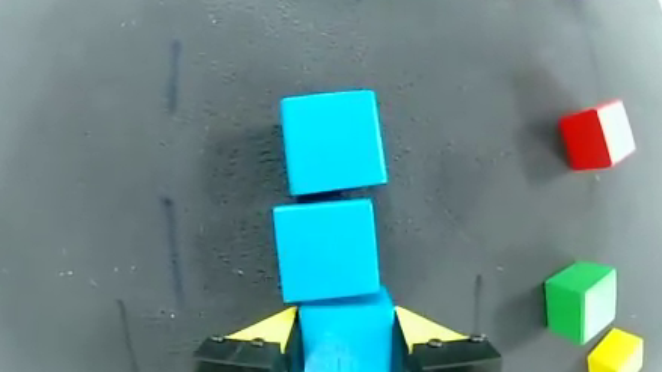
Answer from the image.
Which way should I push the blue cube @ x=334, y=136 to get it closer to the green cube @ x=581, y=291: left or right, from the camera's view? Right.
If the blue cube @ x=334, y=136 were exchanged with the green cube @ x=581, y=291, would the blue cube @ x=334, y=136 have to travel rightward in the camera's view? Yes.
